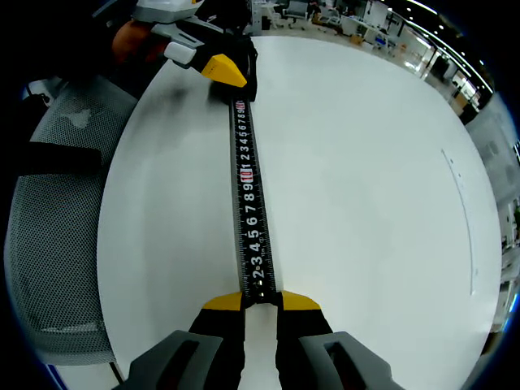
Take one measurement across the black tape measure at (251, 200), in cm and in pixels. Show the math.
Physical size ≈ 2.4 cm
Opposite edges: (233, 203), (263, 199)
Apparent size = √((263 − 233)² + (203 − 199)²) = 30 px
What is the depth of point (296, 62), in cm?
23.0
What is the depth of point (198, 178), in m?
0.159
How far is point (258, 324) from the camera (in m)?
0.119
